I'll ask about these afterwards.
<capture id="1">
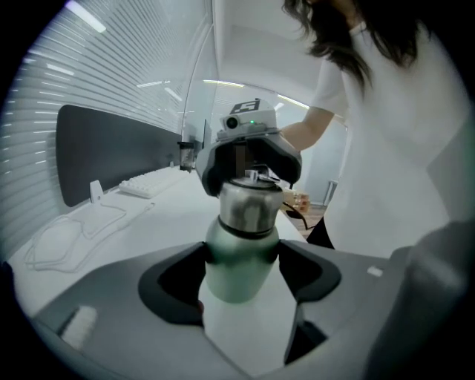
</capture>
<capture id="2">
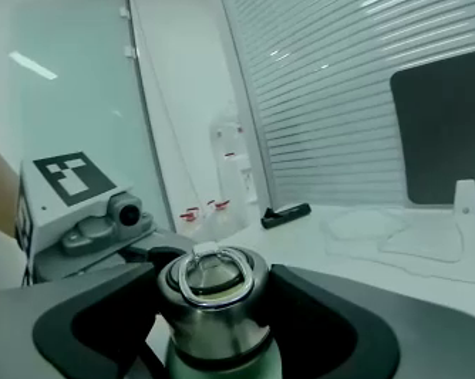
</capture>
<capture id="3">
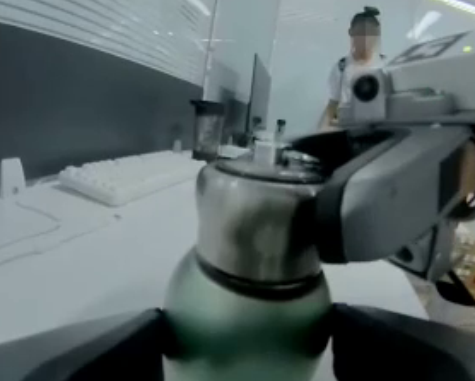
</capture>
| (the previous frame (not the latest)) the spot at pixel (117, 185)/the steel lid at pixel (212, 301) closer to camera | The steel lid at pixel (212, 301) |
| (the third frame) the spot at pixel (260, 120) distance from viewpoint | 142 centimetres |
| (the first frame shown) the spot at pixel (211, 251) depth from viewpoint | 10 centimetres |
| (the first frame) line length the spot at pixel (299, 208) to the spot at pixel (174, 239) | 208 centimetres |
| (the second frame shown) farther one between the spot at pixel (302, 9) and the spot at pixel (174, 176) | The spot at pixel (174, 176) |
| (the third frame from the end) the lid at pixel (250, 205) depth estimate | 8 centimetres |
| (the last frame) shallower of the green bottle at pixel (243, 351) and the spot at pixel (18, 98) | The green bottle at pixel (243, 351) |
